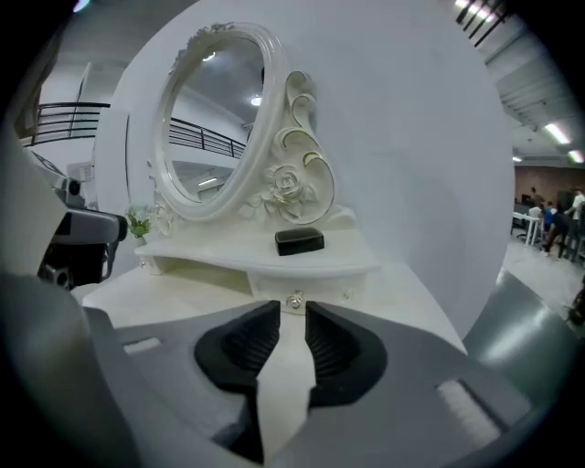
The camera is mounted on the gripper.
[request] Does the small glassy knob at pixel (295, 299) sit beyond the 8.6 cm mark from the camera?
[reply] yep
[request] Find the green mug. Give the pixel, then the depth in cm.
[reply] There isn't a green mug in this view.
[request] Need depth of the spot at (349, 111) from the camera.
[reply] 20.1 cm
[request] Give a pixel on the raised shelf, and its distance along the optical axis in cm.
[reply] (347, 260), 15.7 cm
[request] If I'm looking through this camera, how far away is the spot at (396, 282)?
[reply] 21.5 cm
